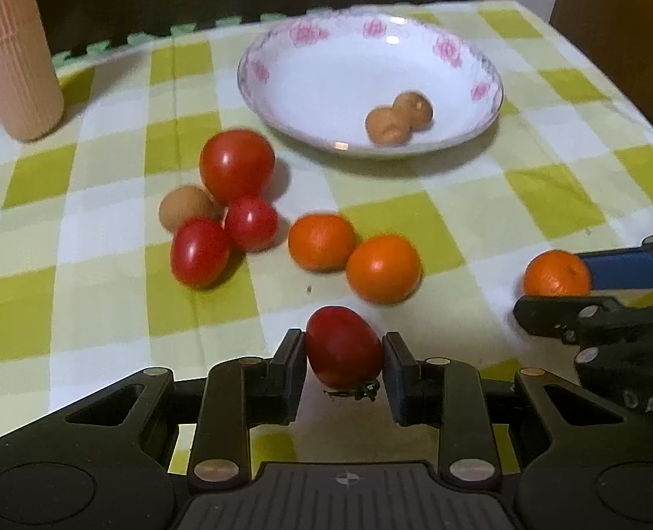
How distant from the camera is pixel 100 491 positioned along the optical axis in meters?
0.053

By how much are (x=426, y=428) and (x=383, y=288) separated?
0.218 feet

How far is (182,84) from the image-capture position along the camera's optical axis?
316 millimetres

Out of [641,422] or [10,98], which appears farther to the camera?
[10,98]

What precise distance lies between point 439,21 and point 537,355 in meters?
0.342

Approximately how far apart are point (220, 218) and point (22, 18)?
0.206 meters

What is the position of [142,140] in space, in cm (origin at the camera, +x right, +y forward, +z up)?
(-13.1, 27.8, 8.6)

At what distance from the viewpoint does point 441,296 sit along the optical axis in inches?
8.48

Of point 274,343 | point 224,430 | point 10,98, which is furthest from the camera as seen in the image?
point 10,98

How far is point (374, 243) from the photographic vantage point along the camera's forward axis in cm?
20.1

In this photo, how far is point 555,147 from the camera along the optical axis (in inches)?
11.02

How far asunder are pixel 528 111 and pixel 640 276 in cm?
20.1

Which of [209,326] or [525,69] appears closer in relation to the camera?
[209,326]

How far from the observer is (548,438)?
0.067m

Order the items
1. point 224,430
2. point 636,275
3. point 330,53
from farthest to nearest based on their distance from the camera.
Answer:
point 330,53 → point 636,275 → point 224,430

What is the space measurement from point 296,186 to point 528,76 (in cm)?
24.3

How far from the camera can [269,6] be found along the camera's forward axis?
380 mm

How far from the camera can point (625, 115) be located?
306mm

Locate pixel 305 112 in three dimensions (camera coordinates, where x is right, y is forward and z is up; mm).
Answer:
(-15, 283, 103)

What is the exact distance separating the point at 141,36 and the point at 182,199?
0.265 meters

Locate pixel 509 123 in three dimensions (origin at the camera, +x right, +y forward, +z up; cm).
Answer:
(13.7, 29.4, 10.5)

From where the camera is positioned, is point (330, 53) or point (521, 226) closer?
point (521, 226)

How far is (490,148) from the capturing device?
27.7 centimetres
